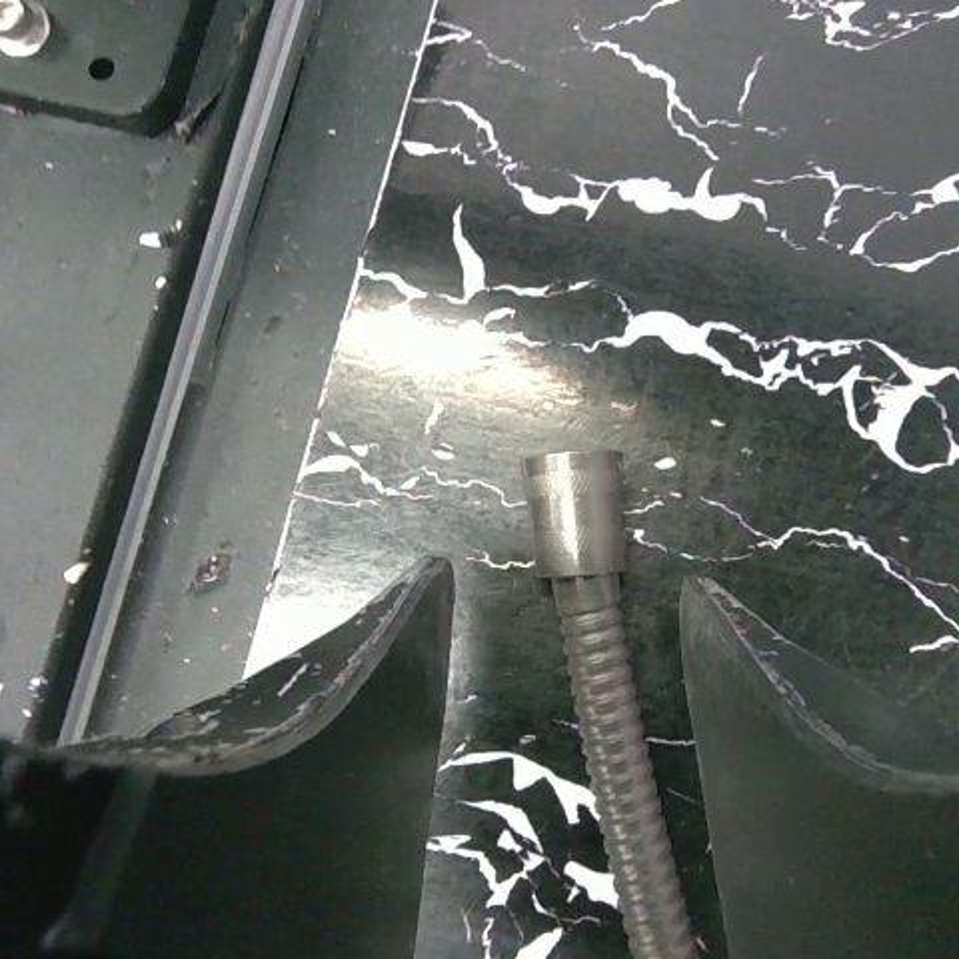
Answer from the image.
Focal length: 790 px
Operator: Point to a dark mounting plate.
Robot: <56, 72>
Operator: Point to the plain metal sleeve.
Robot: <574, 510>
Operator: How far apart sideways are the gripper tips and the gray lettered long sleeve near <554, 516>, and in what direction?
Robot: I can't tell, because I don't see any gray lettered long sleeve.
